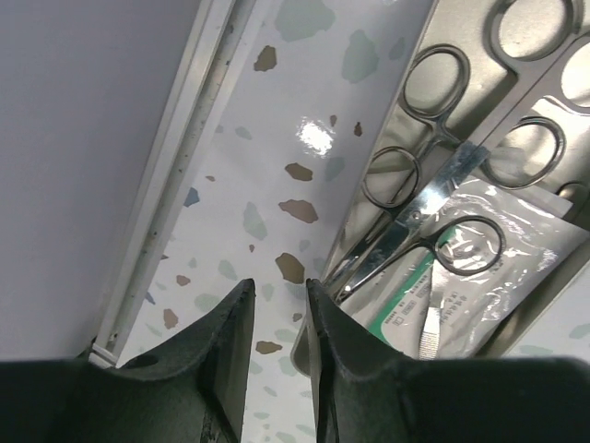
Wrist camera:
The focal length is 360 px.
Question: Is the scissors seen at (537, 74) beyond where the jaws end up after a 0.1 m advance along their pointing direction? Answer yes or no.
Answer: No.

Question: Figure out the distance from the fingertips to the white packet seen at (480, 300). Give it in m.
Answer: About 0.090 m.

Question: Gripper pointing at the scissors seen at (537, 74) with under 0.048 m of offset from its axis? Answer yes or no.
Answer: No.

